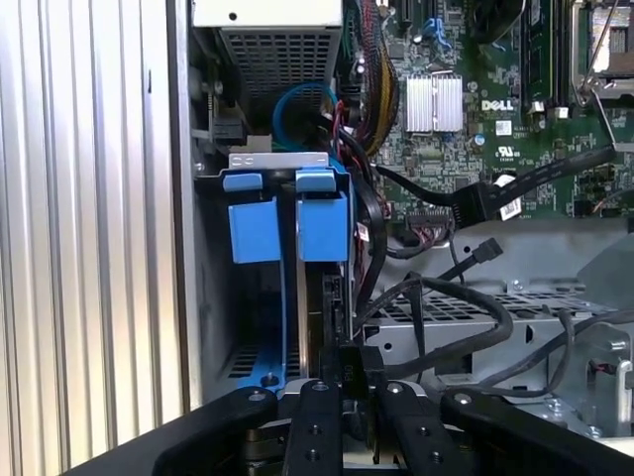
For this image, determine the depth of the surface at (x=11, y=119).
31.4 cm
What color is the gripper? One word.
Black
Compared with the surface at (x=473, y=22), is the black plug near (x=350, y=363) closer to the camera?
yes
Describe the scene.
A black gripper reaches into an open Dell computer case from the bottom of the view. Inside are blue plastic parts, a green circuit board with a silver heatsink, and many loose cables and connectors. A ridged, silvery surface lies to the left of the case.
